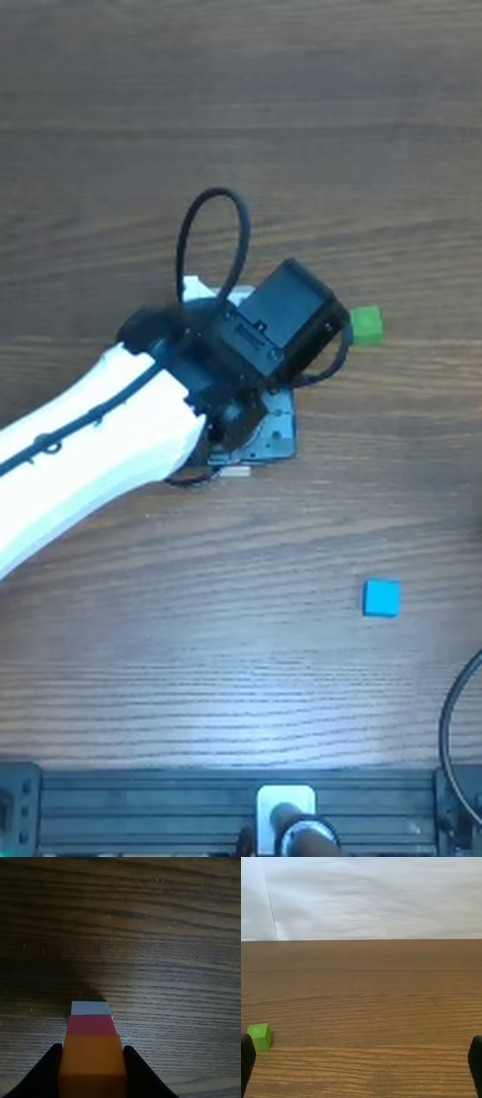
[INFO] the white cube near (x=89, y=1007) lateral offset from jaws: 0.2 centimeters to the left
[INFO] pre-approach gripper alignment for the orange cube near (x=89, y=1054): 0.0 centimeters to the left, 0.8 centimeters up
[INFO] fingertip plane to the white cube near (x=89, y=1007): 5.0 centimeters
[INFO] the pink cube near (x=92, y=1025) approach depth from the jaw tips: 2.4 centimeters
